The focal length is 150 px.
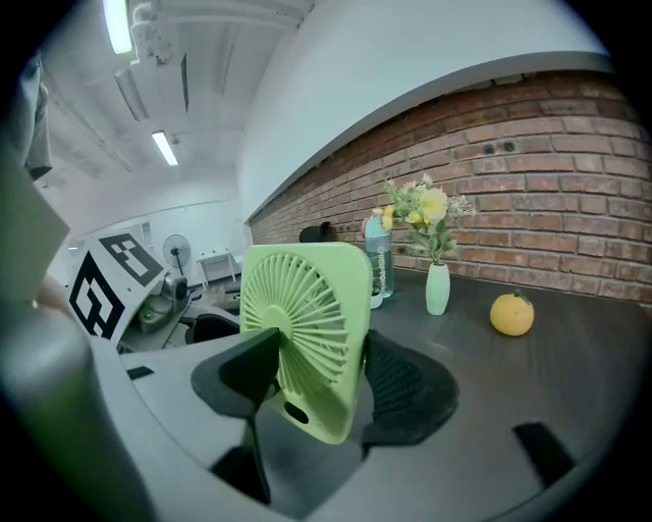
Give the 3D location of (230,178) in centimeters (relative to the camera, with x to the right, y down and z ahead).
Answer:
(-244.2, -204.8, 347.5)

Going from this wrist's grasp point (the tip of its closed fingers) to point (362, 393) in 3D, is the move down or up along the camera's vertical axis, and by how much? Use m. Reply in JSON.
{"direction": "down", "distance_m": 0.152}

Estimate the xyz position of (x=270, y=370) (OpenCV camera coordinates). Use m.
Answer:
(-0.032, 0.068, 0.077)

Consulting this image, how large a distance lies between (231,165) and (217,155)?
58.2 cm

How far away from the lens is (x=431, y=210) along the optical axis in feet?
0.969

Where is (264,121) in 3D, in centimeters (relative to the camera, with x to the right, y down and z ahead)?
(-65.7, -150.4, 133.7)

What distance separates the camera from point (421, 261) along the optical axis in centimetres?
59.4

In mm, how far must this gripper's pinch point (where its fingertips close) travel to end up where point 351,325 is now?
38

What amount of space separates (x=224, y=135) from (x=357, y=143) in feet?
10.385

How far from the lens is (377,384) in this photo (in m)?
0.067

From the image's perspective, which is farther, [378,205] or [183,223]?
[183,223]

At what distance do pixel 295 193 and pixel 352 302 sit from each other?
57.06 inches

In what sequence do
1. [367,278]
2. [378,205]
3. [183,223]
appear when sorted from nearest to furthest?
[367,278] → [378,205] → [183,223]

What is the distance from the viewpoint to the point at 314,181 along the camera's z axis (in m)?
1.096

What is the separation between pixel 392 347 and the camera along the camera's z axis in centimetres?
6.5

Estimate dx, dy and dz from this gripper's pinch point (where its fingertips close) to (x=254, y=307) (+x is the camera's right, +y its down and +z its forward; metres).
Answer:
(-0.047, -0.013, 0.005)

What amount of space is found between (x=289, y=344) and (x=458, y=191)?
0.657 meters

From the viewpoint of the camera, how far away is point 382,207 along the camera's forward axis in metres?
0.696

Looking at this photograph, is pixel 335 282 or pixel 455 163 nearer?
pixel 335 282

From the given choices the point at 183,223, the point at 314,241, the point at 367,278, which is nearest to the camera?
the point at 367,278

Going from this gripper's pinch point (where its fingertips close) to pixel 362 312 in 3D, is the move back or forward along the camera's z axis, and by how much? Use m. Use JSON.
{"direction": "back", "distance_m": 0.027}

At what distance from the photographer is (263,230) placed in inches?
106.81

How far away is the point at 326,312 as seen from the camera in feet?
0.284

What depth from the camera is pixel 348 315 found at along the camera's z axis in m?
0.082

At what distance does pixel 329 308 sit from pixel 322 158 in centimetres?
101.1

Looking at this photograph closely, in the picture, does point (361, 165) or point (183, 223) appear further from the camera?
point (183, 223)

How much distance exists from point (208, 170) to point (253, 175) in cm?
239.9
